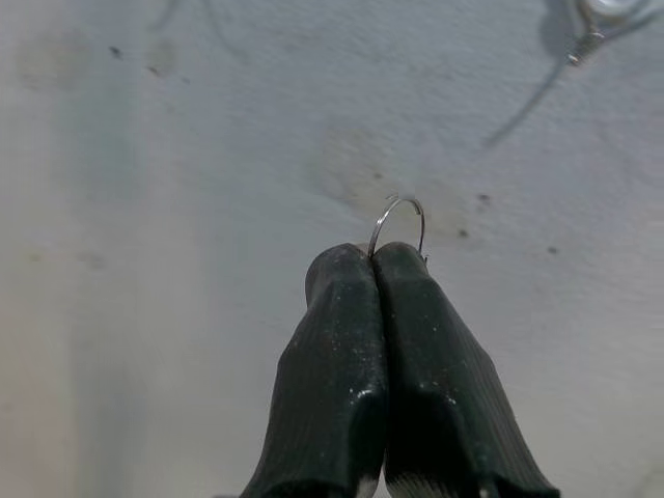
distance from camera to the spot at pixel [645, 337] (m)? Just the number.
0.265
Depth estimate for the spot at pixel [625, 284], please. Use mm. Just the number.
261
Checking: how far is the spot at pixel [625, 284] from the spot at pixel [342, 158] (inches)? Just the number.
7.8
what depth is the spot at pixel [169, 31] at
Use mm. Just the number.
309
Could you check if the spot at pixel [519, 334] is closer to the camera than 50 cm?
yes
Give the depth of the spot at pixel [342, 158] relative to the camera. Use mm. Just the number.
298
